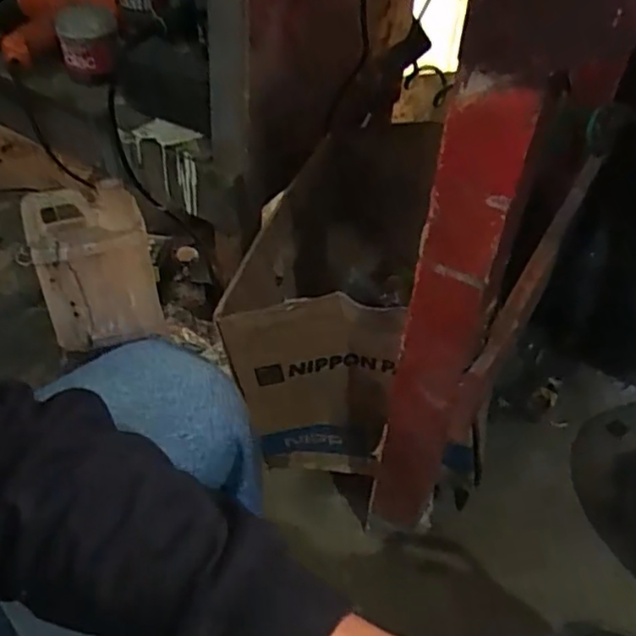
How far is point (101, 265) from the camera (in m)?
0.837
